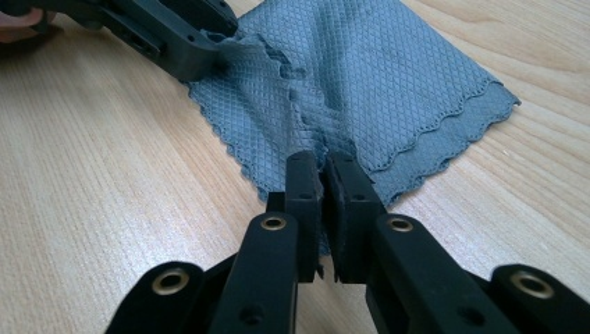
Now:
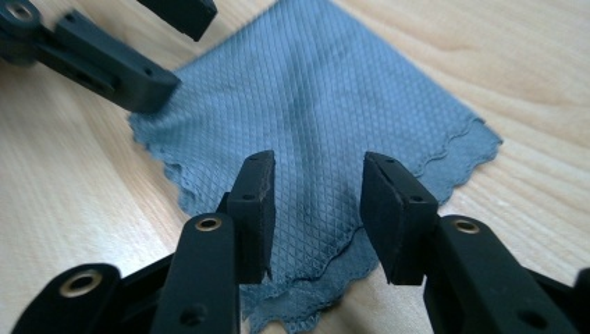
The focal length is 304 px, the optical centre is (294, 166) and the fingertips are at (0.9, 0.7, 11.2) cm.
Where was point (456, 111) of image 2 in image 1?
[474, 74]
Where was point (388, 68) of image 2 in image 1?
[412, 31]
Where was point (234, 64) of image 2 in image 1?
[268, 28]
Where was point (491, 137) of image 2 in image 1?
[507, 98]
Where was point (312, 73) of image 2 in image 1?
[339, 28]
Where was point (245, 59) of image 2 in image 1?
[278, 22]
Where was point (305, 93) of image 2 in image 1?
[332, 48]
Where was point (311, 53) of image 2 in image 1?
[339, 11]
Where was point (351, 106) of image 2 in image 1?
[374, 61]
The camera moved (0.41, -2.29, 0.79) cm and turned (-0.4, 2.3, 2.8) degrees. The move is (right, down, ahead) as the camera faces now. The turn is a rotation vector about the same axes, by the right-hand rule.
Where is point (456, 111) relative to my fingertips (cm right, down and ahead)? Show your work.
Same point in image 1: (474, 74)
Lens distortion: small
Without the rotation = (474, 74) rotated by (0.4, -2.3, -2.8) degrees = (454, 66)
Parallax in y = 66 - 111 = -45 px
Pixels from centre = 66 - 166 = -100 px
Depth = (focal length * move down - pixels from centre * move ahead) / parallax = (304 * (-2.29) - (-100) * 0.79) / (-45) = (-696.16 - (-79)) / (-45) = -617.16 / (-45) = 13.7 cm
Right of the camera = (x - centre x) * depth / focal length = (456 - 294) * 13.7 / 304 = 7.3 cm
Down from the camera = (y - centre y) * depth / focal length = (111 - 166) * 13.7 / 304 = -2.5 cm
Offset = (right, down, depth) - fingertips = (7.3, -2.5, 13.7) - (0.9, 0.7, 11.2) = (6.4, -3.2, 2.5) cm
Would the fingertips close on that exact spot? no
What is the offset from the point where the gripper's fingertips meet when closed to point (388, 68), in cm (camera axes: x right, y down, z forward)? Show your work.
Same point in image 1: (412, 31)
Lens distortion: small
Without the rotation = (412, 31) rotated by (0.4, -2.3, -2.8) degrees = (392, 25)
Parallax in y = 25 - 68 = -43 px
Pixels from centre = 25 - 166 = -141 px
Depth = (focal length * move down - pixels from centre * move ahead) / parallax = (304 * (-2.29) - (-141) * 0.79) / (-43) = (-696.16 - (-111.39)) / (-43) = -584.77 / (-43) = 13.6 cm
Right of the camera = (x - centre x) * depth / focal length = (388 - 294) * 13.6 / 304 = 4.2 cm
Down from the camera = (y - centre y) * depth / focal length = (68 - 166) * 13.6 / 304 = -4.4 cm
Offset = (right, down, depth) - fingertips = (4.2, -4.4, 13.6) - (0.9, 0.7, 11.2) = (3.3, -5.1, 2.4) cm
Would the fingertips close on that exact spot? no
